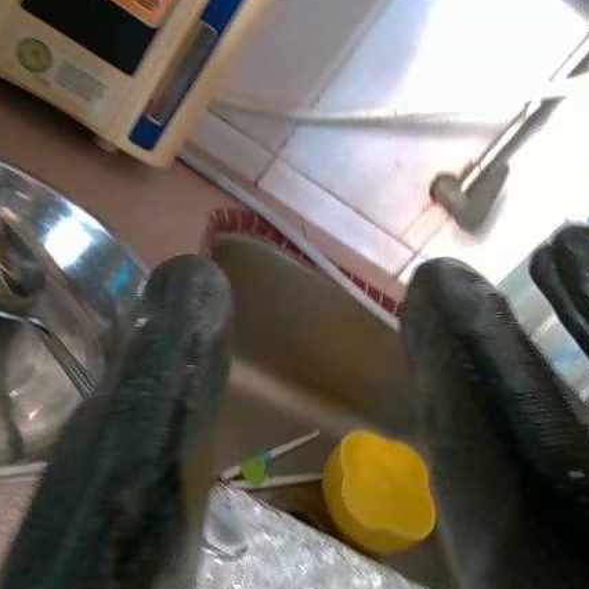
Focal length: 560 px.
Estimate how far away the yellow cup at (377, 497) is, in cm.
47.9
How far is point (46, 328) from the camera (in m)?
0.221
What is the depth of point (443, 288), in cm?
8.9
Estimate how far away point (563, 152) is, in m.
0.570
